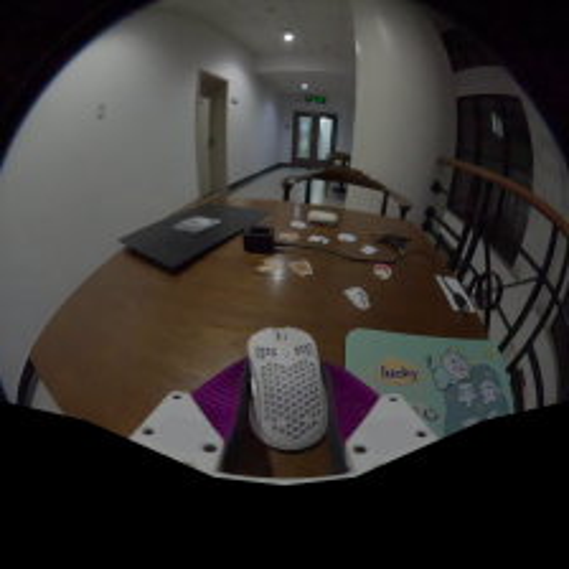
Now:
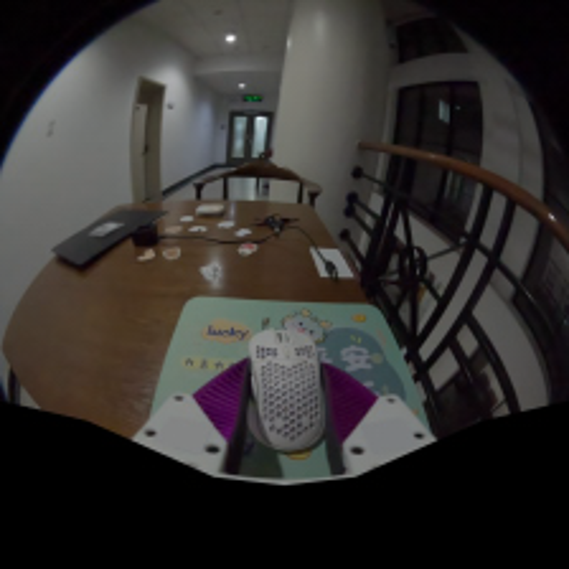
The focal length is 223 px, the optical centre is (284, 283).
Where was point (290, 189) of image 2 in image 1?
[373, 198]
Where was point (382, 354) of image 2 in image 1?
[500, 386]
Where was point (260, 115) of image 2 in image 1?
[324, 117]
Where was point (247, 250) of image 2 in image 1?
[383, 272]
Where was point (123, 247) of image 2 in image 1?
[228, 251]
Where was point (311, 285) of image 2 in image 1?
[450, 320]
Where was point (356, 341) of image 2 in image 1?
[488, 377]
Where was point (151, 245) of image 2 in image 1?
[266, 253]
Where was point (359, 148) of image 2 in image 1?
[437, 163]
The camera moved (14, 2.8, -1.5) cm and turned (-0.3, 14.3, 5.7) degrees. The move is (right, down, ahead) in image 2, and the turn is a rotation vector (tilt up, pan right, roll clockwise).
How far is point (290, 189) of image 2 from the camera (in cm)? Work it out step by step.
Match in image 1: (373, 198)
Lens distortion: too large to triangulate
Estimated depth ≈ 166.4 cm
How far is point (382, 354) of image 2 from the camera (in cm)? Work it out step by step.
Match in image 1: (500, 386)
Lens distortion: too large to triangulate
Estimated depth ≈ 22.8 cm
